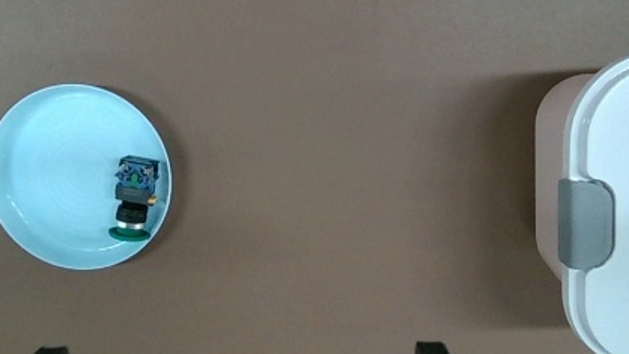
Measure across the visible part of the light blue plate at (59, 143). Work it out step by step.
Physical span ≈ 18.2 cm
Edges: (78, 85), (78, 268)
Span in the image = 268 − 85 = 183 px
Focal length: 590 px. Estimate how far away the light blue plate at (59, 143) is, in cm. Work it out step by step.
Distance = focal length × physical span / span in the image = 590 × 18.2 / 183 = 58.7 cm
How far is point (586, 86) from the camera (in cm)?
41.4
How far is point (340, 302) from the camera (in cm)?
58.9
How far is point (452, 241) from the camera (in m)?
0.57
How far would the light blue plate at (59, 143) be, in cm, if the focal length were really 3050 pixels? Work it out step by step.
Distance = focal length × physical span / span in the image = 3050 × 18.2 / 183 = 303.3 cm
